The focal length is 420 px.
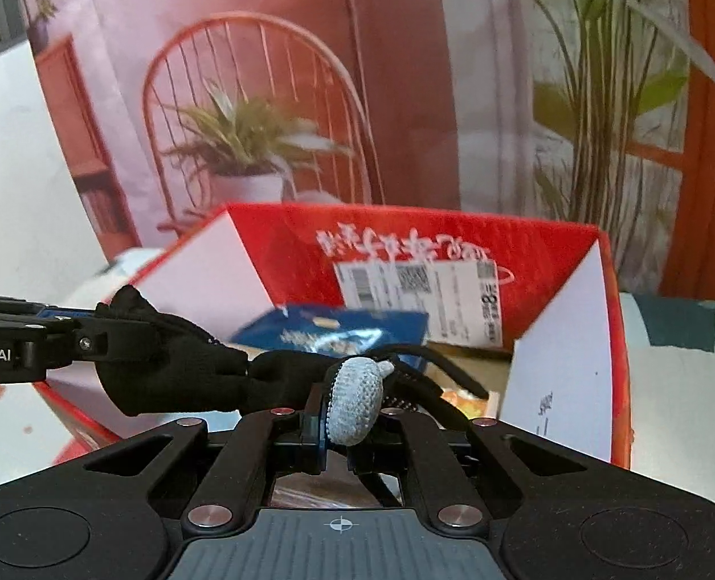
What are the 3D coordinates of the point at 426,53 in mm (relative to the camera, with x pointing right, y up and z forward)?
(83, 275, 436)

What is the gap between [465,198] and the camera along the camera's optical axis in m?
0.533

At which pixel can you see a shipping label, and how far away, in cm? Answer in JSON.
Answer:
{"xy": [419, 292], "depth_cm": 33.1}

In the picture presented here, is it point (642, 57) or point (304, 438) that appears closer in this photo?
point (304, 438)

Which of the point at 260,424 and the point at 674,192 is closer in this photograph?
the point at 260,424

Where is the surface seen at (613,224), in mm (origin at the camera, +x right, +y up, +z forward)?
(323, 81, 460)

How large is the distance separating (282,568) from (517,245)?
0.266 m

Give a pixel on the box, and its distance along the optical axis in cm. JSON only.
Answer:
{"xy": [442, 235], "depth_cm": 29.6}

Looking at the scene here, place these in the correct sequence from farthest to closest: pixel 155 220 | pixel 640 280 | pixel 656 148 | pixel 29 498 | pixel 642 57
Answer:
pixel 155 220, pixel 640 280, pixel 656 148, pixel 642 57, pixel 29 498

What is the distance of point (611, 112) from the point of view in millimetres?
386

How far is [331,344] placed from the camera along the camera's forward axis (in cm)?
30.0

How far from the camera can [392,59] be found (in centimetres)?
45.5

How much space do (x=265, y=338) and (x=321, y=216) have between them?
0.342ft

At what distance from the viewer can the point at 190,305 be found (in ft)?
1.068

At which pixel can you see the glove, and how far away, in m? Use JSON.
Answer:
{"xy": [186, 378], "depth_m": 0.158}

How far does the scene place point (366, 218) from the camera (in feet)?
1.030

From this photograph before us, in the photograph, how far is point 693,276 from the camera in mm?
434

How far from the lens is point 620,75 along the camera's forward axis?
0.357 metres

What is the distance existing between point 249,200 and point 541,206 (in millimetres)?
448

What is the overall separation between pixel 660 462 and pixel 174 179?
2.619ft
